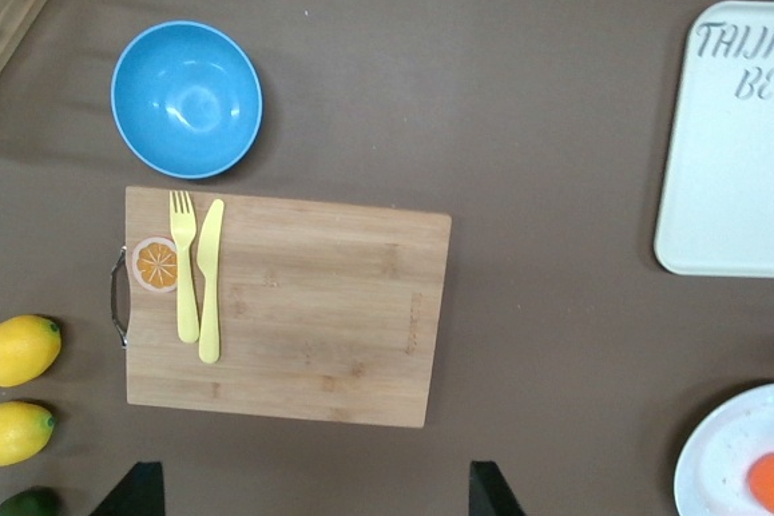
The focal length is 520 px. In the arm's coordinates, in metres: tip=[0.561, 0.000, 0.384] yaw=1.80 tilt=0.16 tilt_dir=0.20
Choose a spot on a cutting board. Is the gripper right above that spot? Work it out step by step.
Cutting board: at (329, 288)
Going straight down, the gripper lands at: (341, 245)
Offset right in the picture ≈ -0.013 m
Offset up in the picture ≈ -0.044 m
Picture right, in the arm's axes = (cos(yaw), sin(yaw)) = (cos(1.80), sin(1.80)) = (-0.227, 0.974)
Picture up, in the arm's axes = (-sin(yaw), cos(yaw)) = (-0.974, -0.227)
Move = offset right × picture right + offset up × picture up = -0.013 × (-0.227, 0.974) + (-0.044) × (-0.974, -0.227) = (0.046, -0.003) m
New position = tip + move = (0.561, 0.000) + (0.046, -0.003) = (0.607, -0.003) m
Length of the move = √(0.046² + (-0.003)²) = 0.046 m
Lined up (within 0.02 m)? 0.046 ≥ 0.02, so no
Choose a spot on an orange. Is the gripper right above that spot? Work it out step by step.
Orange: at (154, 257)
Going straight down, the gripper lands at: (341, 245)
Offset right in the picture ≈ -0.191 m
Offset up in the picture ≈ -0.007 m
Picture right, in the arm's axes = (cos(yaw), sin(yaw)) = (cos(1.80), sin(1.80)) = (-0.227, 0.974)
Picture up, in the arm's axes = (-sin(yaw), cos(yaw)) = (-0.974, -0.227)
Move = offset right × picture right + offset up × picture up = -0.191 × (-0.227, 0.974) + (-0.007) × (-0.974, -0.227) = (0.050, -0.184) m
New position = tip + move = (0.561, 0.000) + (0.050, -0.184) = (0.611, -0.184) m
Length of the move = √(0.050² + (-0.184)²) = 0.191 m
Lined up (within 0.02 m)? 0.191 ≥ 0.02, so no
